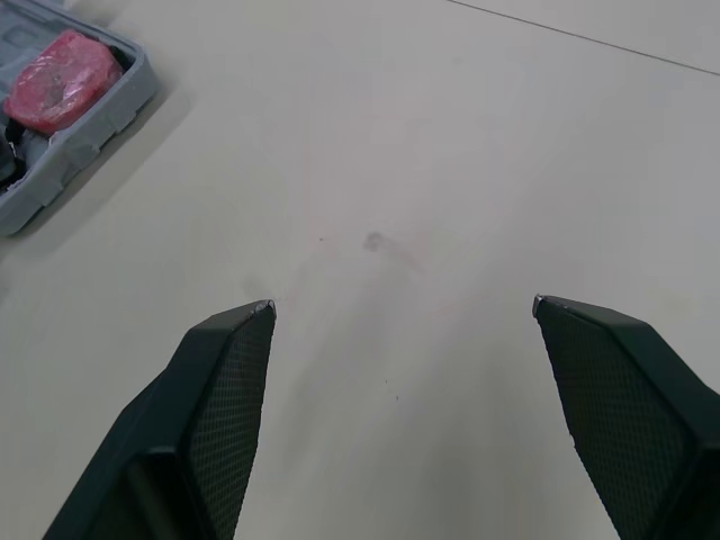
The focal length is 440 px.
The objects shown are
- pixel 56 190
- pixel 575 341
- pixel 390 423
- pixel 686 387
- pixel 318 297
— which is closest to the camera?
pixel 686 387

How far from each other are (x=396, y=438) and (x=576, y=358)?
0.274 ft

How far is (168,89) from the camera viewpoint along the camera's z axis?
10.14 inches

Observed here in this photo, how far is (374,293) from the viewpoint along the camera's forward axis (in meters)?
0.184

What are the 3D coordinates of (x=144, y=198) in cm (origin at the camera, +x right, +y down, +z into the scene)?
(-11.3, -3.8, 22.6)

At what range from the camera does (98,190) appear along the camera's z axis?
0.758ft

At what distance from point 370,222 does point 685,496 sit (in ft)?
0.507

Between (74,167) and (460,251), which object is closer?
(460,251)

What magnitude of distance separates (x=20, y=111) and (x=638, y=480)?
287mm

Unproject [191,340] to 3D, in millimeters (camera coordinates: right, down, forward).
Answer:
(-28, 11, 73)

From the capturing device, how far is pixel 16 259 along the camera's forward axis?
219mm

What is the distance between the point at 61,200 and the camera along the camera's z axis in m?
0.231

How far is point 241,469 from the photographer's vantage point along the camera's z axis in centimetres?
7.5

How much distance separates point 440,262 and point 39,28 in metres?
0.283

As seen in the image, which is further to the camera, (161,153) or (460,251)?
(161,153)

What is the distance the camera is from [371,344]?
0.174 m

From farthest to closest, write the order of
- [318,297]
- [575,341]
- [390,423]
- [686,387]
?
[318,297]
[390,423]
[575,341]
[686,387]

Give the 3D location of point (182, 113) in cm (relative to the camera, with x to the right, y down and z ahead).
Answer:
(-10.2, -9.0, 24.9)

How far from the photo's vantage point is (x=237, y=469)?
2.91 inches

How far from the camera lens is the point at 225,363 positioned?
0.069 m

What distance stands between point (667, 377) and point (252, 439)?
0.231ft

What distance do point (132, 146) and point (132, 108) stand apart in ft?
0.066

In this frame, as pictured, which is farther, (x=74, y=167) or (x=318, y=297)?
(x=74, y=167)
